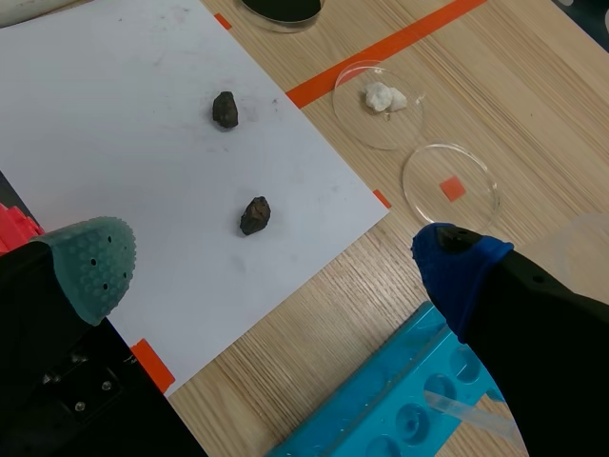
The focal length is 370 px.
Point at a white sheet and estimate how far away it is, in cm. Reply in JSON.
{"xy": [123, 123], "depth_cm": 28.9}
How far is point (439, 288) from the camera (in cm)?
10.0
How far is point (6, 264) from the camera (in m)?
0.07
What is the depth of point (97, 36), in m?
0.31
